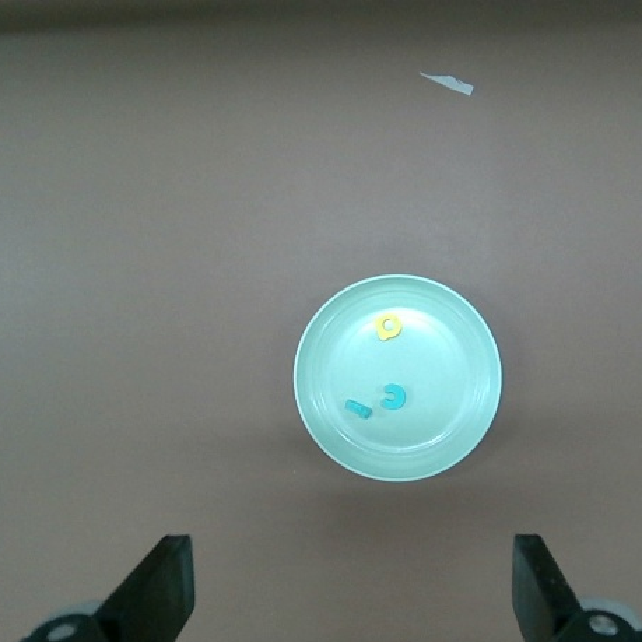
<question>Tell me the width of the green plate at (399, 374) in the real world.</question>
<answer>Around 7.8 in across.</answer>
